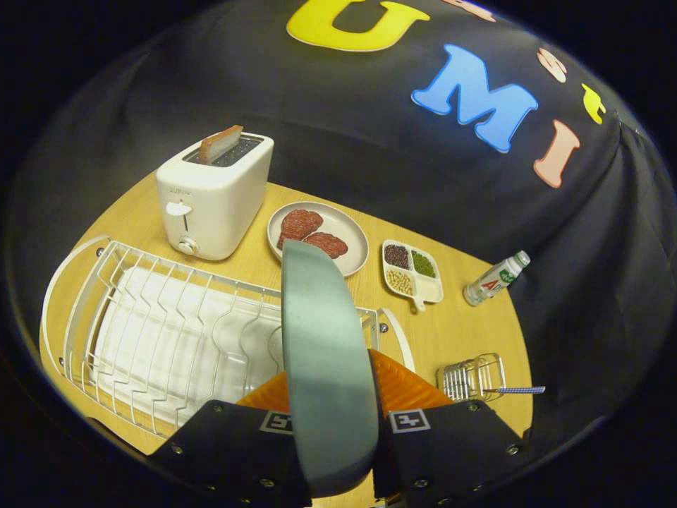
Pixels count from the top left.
Looking at the desk at x=455, y=325 and the dish rack at x=160, y=339, the one further back is the desk.
Straight-line distance, the dish rack at x=160, y=339 to the desk at x=455, y=325: 53 centimeters.
Point x=475, y=308 has a depth from the camera of 49 centimeters.
